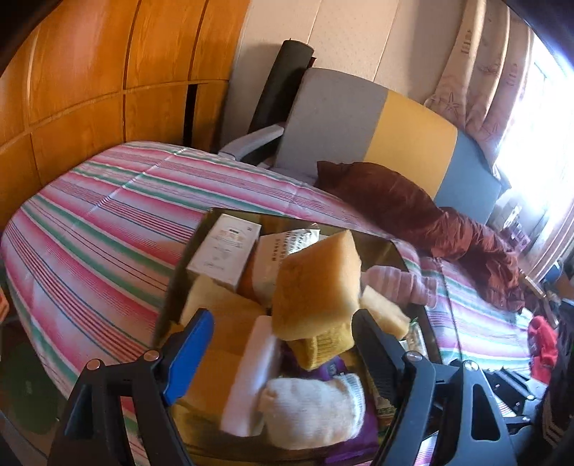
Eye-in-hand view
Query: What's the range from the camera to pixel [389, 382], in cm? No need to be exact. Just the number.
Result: 7
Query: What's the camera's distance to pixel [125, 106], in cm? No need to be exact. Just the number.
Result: 52
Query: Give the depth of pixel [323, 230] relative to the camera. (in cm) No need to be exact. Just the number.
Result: 30
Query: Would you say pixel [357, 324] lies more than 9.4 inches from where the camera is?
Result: no
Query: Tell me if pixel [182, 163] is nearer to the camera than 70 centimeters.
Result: yes
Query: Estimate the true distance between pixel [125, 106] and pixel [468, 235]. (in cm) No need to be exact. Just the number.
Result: 111
